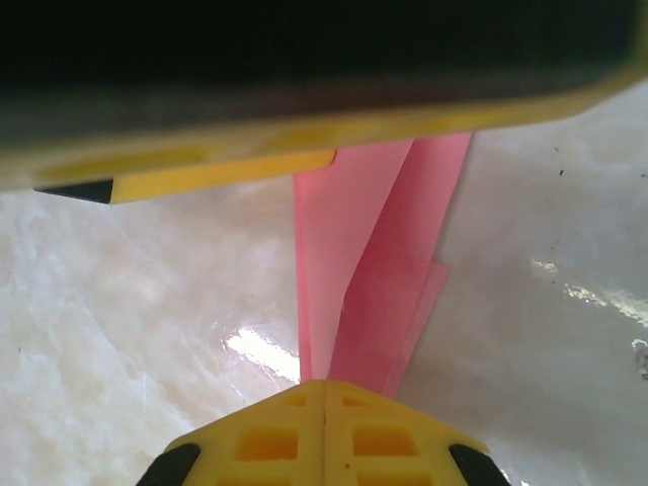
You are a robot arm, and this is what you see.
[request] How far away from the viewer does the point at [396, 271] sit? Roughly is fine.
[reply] 12 centimeters
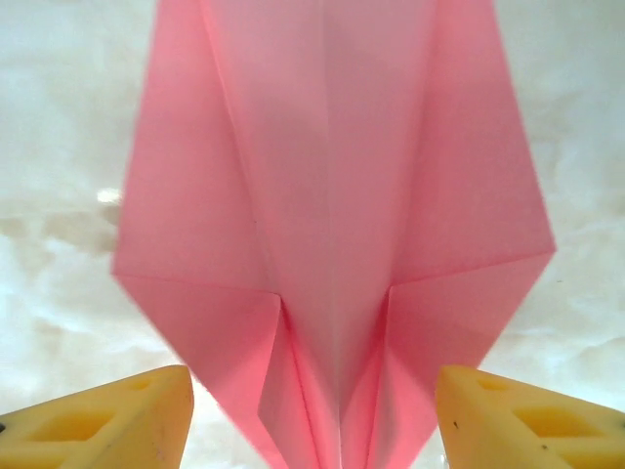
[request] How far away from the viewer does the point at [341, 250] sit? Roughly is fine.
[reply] 12 centimeters
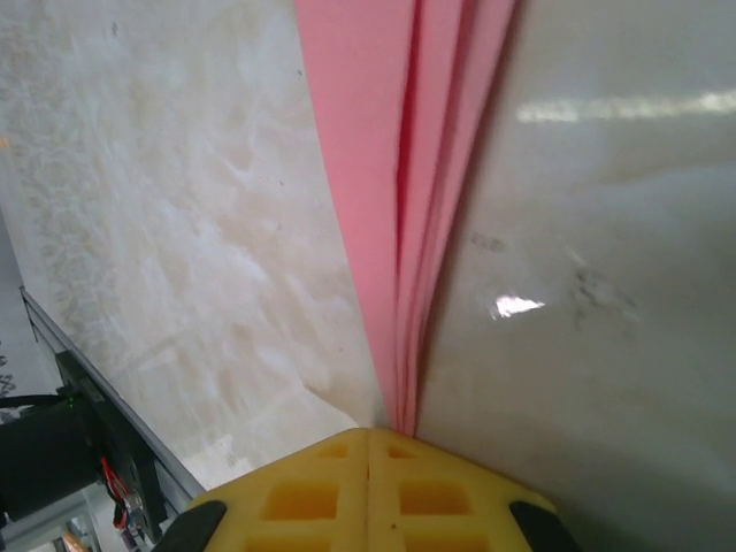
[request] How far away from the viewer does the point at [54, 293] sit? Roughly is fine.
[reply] 34 centimeters
